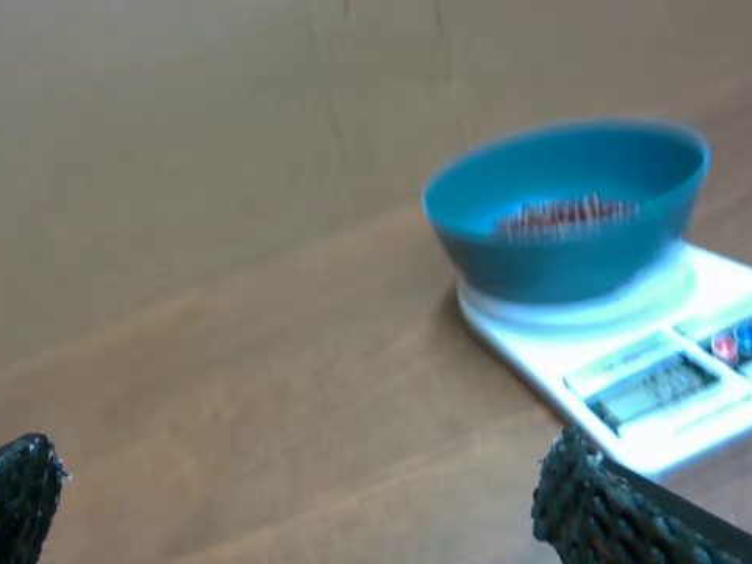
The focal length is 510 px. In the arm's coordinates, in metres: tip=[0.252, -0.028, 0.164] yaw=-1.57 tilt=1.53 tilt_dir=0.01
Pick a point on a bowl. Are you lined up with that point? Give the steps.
Bowl: at (624, 159)
Going straight down, the gripper lands: below the image
Offset right in the image ≈ 0.208 m
Offset up in the image ≈ 0.291 m
Image right, in the arm's axes = (cos(yaw), sin(yaw)) = (cos(-1.57), sin(-1.57)) = (0.001, -1.000)
Image up, in the arm's axes = (-sin(yaw), cos(yaw)) = (1.000, 0.001)
Move = offset right · image right + offset up · image up = 0.208 · (0.001, -1.000) + 0.291 · (1.000, 0.001) = (0.291, -0.208) m
Goal = tip + move = (0.252, -0.028) + (0.291, -0.208) = (0.543, -0.236) m
Distance to move = √(0.291² + (-0.208)²) = 0.358 m
Lined up (within 0.02 m)? 0.358 ≥ 0.02, so no
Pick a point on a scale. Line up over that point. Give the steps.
Scale: at (666, 361)
Going straight down, the gripper lands: below the image
Offset right in the image ≈ 0.158 m
Offset up in the image ≈ 0.154 m
Image right, in the arm's axes = (cos(yaw), sin(yaw)) = (cos(-1.57), sin(-1.57)) = (0.001, -1.000)
Image up, in the arm's axes = (-sin(yaw), cos(yaw)) = (1.000, 0.001)
Move = offset right · image right + offset up · image up = 0.158 · (0.001, -1.000) + 0.154 · (1.000, 0.001) = (0.154, -0.158) m
Goal = tip + move = (0.252, -0.028) + (0.154, -0.158) = (0.406, -0.186) m
Distance to move = √(0.154² + (-0.158)²) = 0.221 m
Already lined up (within 0.02 m)? 0.221 ≥ 0.02, so no
